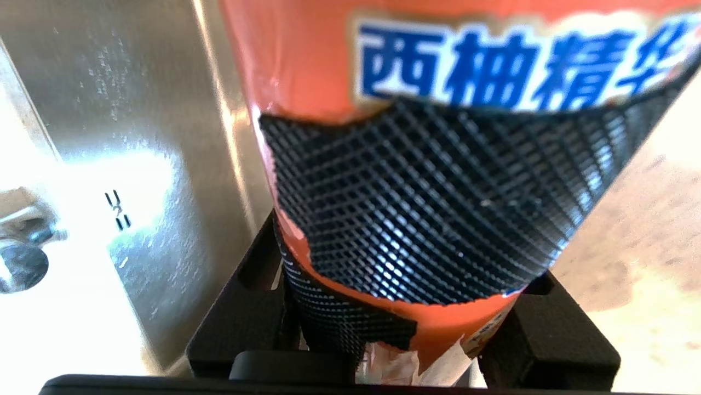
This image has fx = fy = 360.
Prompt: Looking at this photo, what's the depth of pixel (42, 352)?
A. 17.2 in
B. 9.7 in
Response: A.

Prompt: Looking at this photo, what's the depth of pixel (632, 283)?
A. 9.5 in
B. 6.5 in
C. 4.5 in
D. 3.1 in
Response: C.

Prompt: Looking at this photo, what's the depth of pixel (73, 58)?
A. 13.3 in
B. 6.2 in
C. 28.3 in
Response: A.

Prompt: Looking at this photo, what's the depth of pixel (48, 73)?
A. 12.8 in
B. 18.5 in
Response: A.

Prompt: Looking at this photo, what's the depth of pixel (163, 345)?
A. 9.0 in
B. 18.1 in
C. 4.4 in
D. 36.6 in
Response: B.

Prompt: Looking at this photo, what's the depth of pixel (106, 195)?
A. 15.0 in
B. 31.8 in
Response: A.

